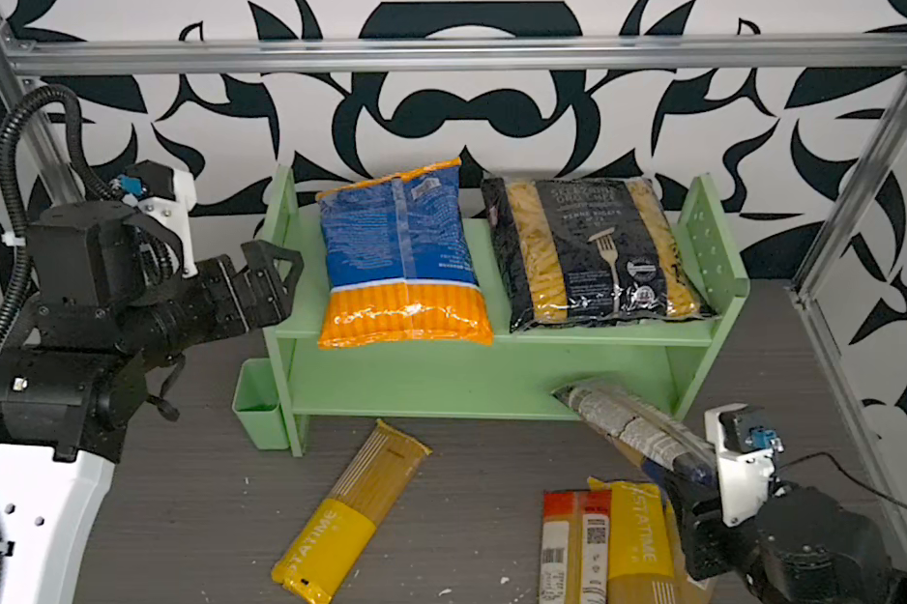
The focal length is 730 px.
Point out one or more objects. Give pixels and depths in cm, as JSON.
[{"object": "black penne pasta bag", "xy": [593, 250], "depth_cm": 80.2}, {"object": "small green bin", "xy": [256, 400], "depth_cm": 105.3}]
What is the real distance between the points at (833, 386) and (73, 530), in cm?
111.0
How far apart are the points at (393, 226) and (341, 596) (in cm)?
45.0
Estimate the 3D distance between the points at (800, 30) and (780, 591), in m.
0.777
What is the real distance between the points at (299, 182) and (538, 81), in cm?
37.9
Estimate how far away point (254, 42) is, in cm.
94.5
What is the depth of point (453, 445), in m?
1.036
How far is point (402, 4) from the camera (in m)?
0.918
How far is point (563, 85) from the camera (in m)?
1.012
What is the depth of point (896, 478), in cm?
104.9
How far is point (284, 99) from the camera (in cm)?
101.4
